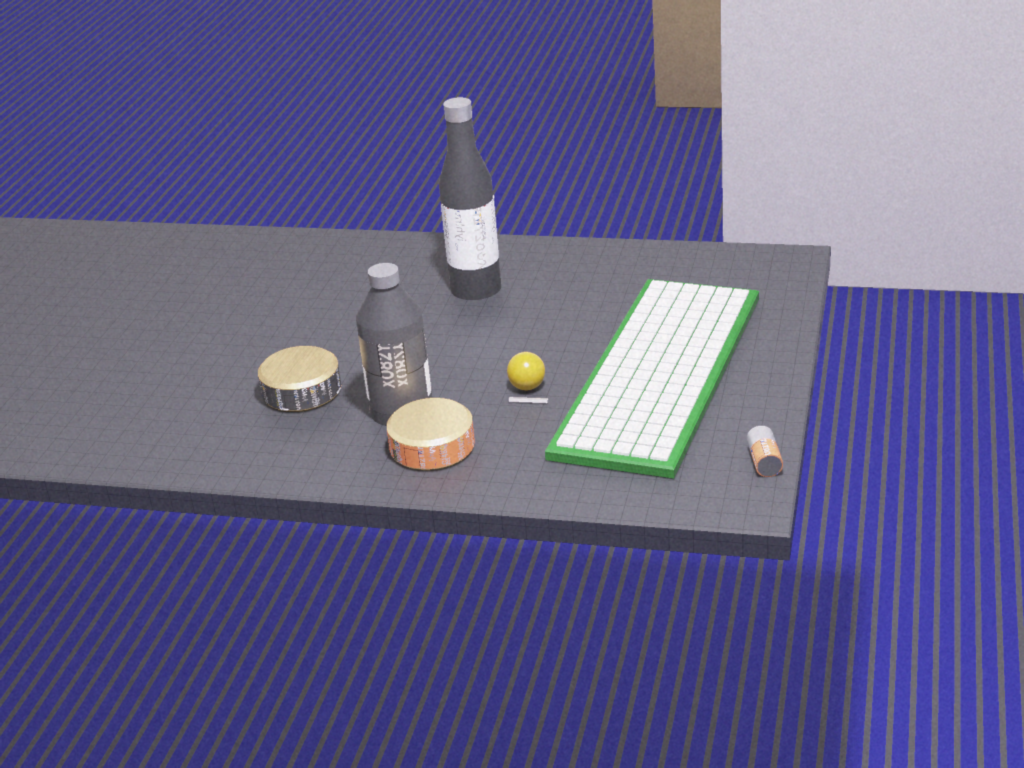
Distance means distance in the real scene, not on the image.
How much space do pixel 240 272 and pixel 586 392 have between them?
53.8 centimetres

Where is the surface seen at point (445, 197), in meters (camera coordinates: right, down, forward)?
(-0.075, -0.209, 1.829)

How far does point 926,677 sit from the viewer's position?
2641 millimetres

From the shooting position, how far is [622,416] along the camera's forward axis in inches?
63.89

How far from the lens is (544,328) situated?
1.818 m

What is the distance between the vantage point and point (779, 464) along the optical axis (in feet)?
5.046

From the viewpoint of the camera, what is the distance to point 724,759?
2.521 m

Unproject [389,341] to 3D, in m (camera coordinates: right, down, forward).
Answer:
(-0.121, -0.042, 1.616)

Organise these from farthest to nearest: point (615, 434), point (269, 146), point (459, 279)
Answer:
point (269, 146), point (459, 279), point (615, 434)

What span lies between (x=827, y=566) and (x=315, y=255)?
1289 mm

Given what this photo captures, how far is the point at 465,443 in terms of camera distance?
1.600 metres

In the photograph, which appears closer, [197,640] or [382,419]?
[382,419]

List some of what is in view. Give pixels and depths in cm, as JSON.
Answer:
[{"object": "can", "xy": [299, 378], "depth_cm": 169.9}, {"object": "ball", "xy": [526, 371], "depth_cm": 168.5}]

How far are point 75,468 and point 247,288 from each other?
1.262 feet

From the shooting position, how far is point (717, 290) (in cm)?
182.6

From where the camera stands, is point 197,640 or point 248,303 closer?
point 248,303

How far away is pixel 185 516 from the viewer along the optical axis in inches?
125.29

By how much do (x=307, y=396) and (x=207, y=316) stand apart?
0.267m
